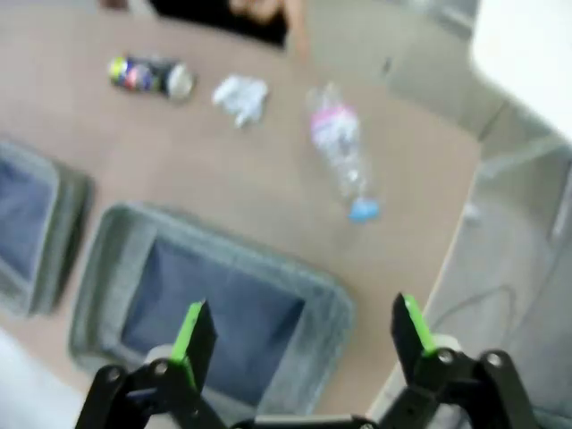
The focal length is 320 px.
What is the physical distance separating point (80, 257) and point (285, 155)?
0.31 meters

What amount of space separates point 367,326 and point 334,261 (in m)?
0.09

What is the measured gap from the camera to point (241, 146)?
40.4cm

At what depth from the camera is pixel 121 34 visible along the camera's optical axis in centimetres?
43.2

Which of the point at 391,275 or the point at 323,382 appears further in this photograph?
the point at 391,275

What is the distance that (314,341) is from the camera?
0.37 meters

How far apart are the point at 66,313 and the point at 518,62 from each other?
33.14 inches

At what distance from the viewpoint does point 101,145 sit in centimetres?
41.1

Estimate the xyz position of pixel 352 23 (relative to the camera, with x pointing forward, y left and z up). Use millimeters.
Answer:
(1387, -333, 969)

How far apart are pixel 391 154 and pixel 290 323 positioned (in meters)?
0.24

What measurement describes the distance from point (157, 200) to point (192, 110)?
0.420 ft

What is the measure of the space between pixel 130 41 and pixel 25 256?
37.7cm

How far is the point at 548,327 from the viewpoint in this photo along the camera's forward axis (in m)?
1.22

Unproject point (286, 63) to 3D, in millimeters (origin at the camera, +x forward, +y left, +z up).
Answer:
(415, -3, 216)

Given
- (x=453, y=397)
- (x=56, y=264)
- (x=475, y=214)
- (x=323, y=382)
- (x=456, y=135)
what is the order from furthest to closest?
(x=475, y=214) > (x=456, y=135) > (x=56, y=264) > (x=323, y=382) > (x=453, y=397)

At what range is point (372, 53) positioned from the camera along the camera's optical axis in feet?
4.48

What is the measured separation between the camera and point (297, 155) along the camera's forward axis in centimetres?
40.0

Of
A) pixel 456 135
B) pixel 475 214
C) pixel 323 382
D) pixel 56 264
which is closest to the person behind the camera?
pixel 323 382

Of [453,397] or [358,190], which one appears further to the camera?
[358,190]

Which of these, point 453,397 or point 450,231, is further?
point 450,231

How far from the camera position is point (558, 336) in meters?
1.21

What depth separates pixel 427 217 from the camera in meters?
0.39

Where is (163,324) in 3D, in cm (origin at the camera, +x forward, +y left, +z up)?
(38.0, 15.2, -12.9)
